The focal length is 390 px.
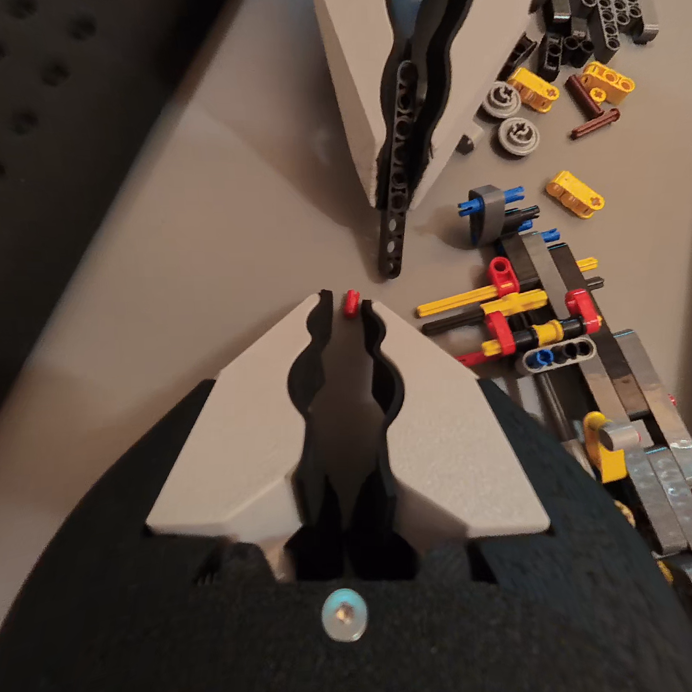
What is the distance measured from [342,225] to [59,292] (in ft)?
0.356

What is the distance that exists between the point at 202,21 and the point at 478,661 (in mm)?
229

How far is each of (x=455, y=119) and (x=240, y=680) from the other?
14.5 cm

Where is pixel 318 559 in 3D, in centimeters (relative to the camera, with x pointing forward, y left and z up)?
(13.4, 0.9, -7.2)

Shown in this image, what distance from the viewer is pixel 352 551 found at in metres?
0.136

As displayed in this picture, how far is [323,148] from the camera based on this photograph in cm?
16.9

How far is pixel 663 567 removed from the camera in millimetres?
119

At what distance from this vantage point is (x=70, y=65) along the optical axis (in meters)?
0.144

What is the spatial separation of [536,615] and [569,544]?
0.053ft

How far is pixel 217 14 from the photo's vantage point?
0.177 m

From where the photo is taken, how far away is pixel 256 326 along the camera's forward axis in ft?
0.494

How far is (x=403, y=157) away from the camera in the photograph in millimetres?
138

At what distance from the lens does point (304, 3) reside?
0.603ft

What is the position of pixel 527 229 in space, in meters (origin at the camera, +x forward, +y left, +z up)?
(0.160, -0.075, 0.048)

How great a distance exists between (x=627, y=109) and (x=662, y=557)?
7.57 inches

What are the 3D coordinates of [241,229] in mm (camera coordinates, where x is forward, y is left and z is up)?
(158, 42, 47)

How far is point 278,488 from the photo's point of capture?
2.75 inches
